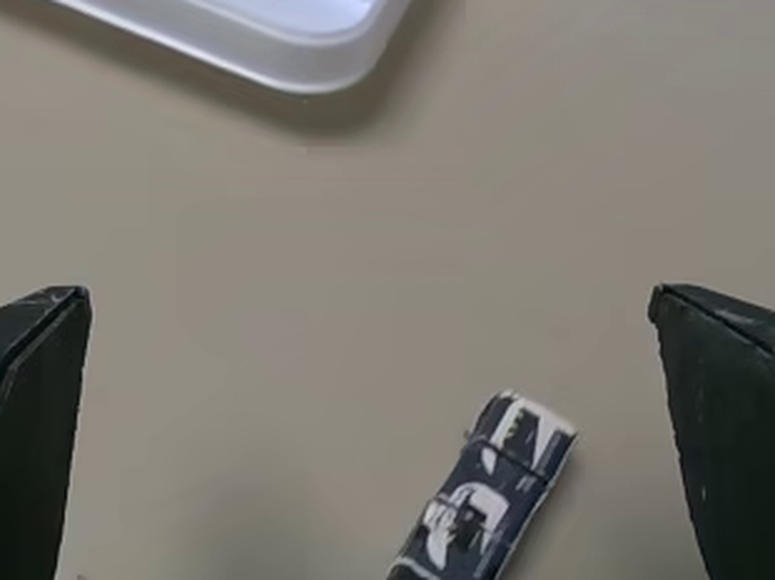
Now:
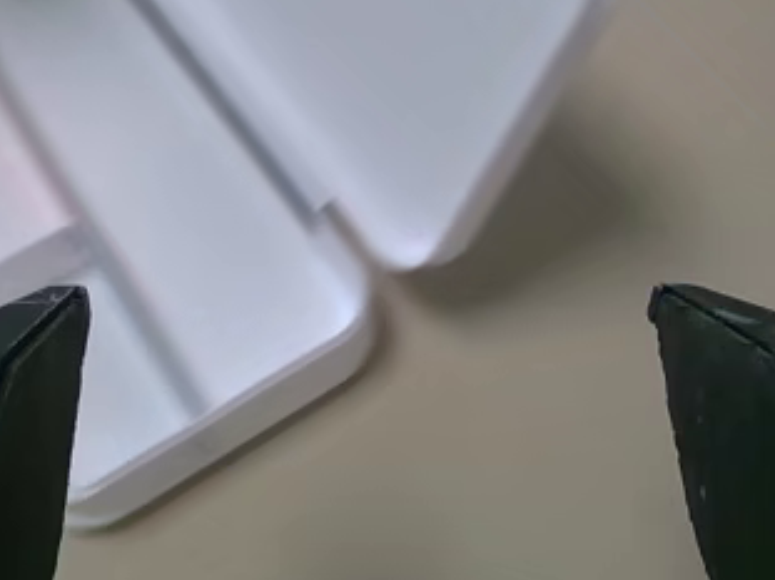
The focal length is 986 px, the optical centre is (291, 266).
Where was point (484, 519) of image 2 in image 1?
[154, 471]
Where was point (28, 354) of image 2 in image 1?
on the gripper
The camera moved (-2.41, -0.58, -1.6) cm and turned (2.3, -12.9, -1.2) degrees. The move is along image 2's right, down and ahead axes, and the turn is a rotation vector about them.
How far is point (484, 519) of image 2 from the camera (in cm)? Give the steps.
Match in image 1: (154, 471)
Lens distortion: small
Corrected for the turn = (154, 471) rotated by (-2.3, 12.9, 1.2) degrees = (372, 511)
Disparity in x = 372 - 484 = -112 px
Pixels from centre = 372 - 291 = 81 px
Depth = (focal length × move right - pixels from centre × move ahead) / disparity = (986 × (-2.41) - 81 × (-1.6)) / (-112) = (-2376.26 - (-129.6)) / (-112) = -2246.66 / (-112) = 20.1 cm
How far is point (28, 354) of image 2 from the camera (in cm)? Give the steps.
Match in image 1: it moves with the camera, so can't triangulate
Estimated depth ≈ 10.0 cm
